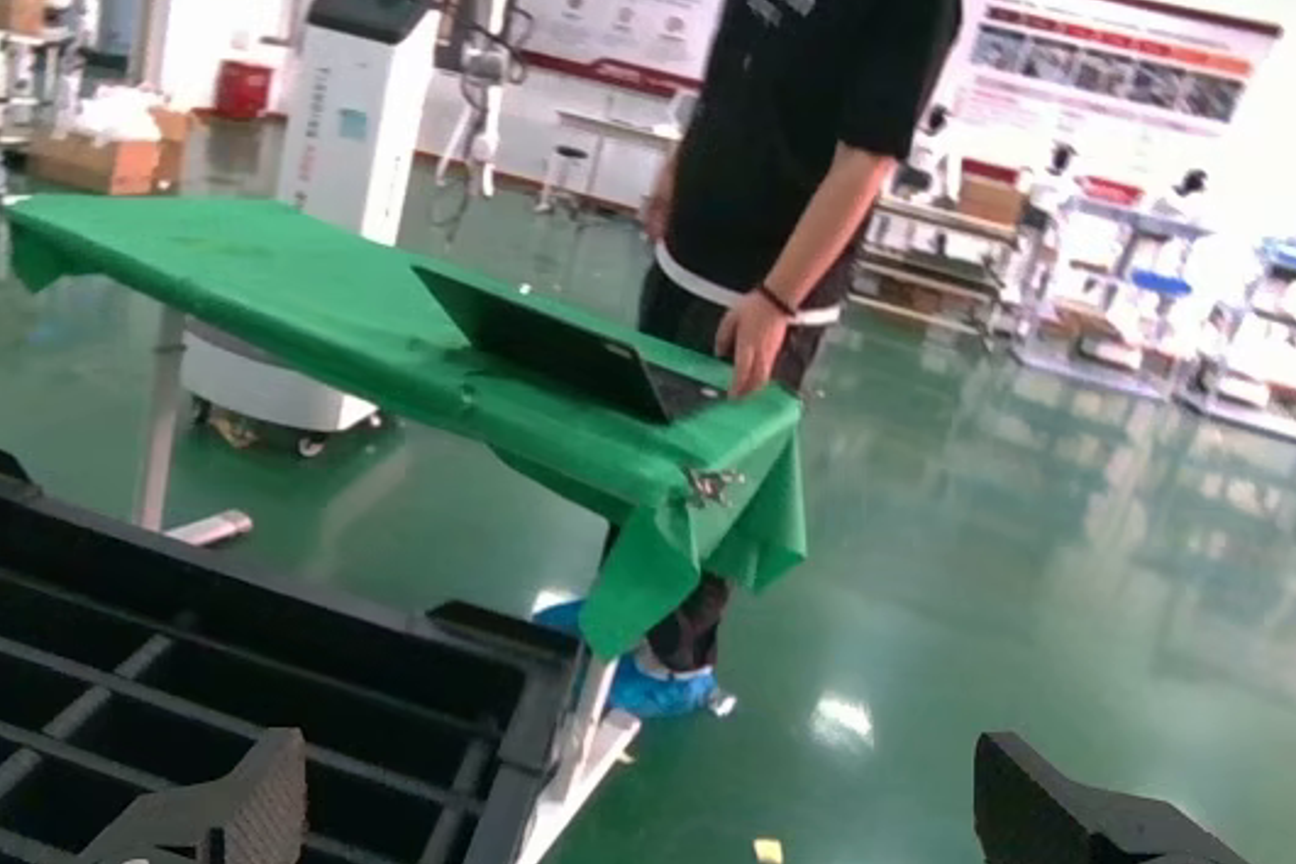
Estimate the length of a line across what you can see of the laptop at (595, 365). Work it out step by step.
Real span ≈ 38.0 cm
Edges: (437, 302), (704, 409)
Span in the image = √((704 - 437)² + (409 - 302)²) = 288 px
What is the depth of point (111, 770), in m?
0.321
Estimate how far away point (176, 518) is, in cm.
204.1
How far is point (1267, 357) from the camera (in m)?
5.839
